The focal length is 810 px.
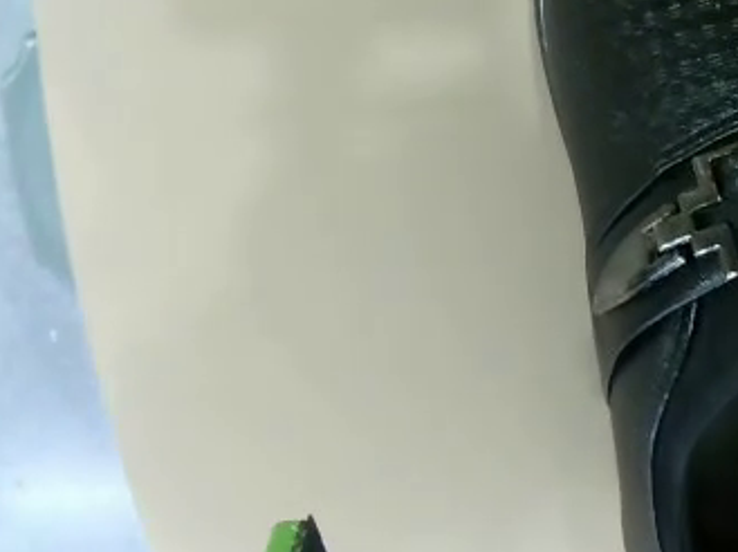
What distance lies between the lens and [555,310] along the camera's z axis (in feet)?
0.706

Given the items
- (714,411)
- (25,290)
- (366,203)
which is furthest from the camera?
(25,290)

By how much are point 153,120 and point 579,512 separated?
0.170m

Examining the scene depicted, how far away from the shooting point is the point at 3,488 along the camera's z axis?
4.373 ft

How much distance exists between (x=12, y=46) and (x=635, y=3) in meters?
1.117

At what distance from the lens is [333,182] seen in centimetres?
20.9

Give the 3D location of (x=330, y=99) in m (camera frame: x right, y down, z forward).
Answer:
(-0.010, -0.044, 0.201)

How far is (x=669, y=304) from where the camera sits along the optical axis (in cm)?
13.7

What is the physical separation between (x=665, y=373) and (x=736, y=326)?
0.063 feet

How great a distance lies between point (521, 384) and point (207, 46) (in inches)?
4.93

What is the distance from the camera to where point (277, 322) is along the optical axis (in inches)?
8.82

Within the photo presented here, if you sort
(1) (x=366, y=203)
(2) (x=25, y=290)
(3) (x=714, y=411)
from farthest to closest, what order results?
(2) (x=25, y=290)
(1) (x=366, y=203)
(3) (x=714, y=411)

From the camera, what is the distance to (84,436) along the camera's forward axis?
4.169ft

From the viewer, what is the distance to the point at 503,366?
0.729 ft

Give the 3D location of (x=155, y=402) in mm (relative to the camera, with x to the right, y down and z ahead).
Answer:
(-65, 38, 237)

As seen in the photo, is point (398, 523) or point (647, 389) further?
point (398, 523)

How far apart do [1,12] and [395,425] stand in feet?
3.511

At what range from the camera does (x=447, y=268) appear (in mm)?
214

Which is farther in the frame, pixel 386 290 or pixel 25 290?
pixel 25 290

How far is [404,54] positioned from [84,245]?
0.104 m

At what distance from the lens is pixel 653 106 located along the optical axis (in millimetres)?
146

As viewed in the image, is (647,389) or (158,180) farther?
(158,180)

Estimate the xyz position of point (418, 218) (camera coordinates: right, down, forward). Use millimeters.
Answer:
(13, -15, 210)
